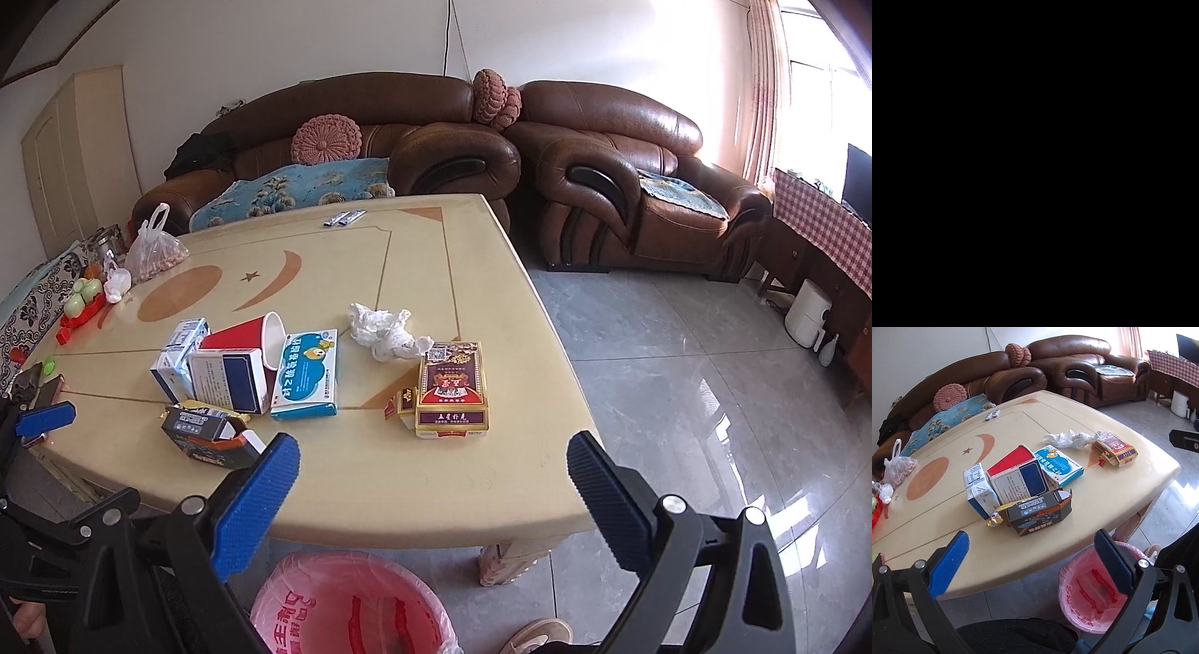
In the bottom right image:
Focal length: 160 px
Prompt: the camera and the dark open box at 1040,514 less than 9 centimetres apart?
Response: no

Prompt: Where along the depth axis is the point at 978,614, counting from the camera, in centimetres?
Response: 51.4 centimetres

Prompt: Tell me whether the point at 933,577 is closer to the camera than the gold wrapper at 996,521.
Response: yes

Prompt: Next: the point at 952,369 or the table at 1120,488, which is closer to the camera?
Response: the table at 1120,488

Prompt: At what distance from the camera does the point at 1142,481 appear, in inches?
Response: 9.7 inches

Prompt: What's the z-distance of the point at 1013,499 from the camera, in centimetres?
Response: 26.3 centimetres

